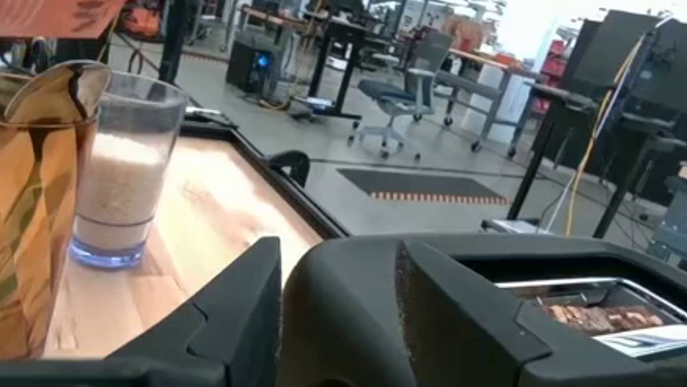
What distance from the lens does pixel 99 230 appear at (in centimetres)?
37.4

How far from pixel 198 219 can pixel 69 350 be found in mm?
234

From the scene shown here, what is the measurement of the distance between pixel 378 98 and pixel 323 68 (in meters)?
0.826

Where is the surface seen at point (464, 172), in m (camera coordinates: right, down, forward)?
(1.145, -0.209, 5.015)

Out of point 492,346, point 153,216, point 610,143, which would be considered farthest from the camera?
point 610,143

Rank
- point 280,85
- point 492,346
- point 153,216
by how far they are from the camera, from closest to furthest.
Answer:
point 492,346 → point 153,216 → point 280,85

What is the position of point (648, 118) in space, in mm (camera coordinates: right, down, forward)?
(1733, -432, 3062)

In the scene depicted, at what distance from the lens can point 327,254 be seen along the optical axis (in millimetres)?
174

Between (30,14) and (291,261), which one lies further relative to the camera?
(291,261)

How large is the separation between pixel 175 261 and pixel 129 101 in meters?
0.157

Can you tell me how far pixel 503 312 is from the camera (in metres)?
0.074

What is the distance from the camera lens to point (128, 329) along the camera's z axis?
0.337 m

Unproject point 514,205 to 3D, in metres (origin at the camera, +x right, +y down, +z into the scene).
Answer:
(1.223, 0.081, 3.811)

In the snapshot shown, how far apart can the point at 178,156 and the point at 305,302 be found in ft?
1.868

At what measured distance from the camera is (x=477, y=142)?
570.0 centimetres

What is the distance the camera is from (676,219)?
115.30 inches

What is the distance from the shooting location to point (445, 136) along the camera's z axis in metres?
5.955

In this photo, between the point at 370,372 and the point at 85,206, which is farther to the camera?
the point at 85,206

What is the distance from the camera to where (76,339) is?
31.4 centimetres

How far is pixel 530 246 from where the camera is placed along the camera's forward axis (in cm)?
26.4

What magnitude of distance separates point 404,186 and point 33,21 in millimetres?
3895

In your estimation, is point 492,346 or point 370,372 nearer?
point 492,346

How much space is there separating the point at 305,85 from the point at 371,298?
18.487 ft
